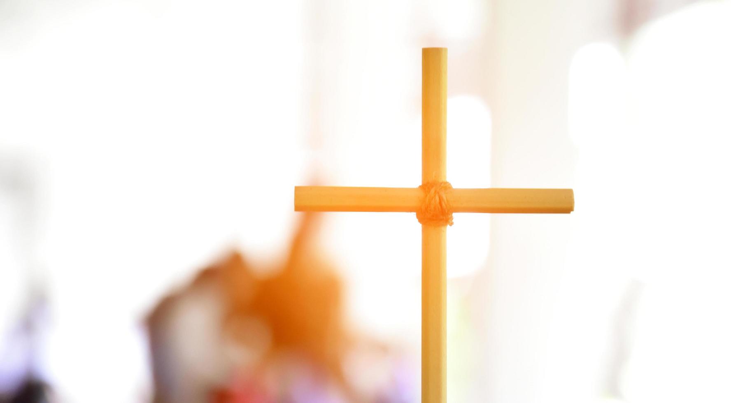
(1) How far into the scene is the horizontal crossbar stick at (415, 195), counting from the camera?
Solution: 14 inches.
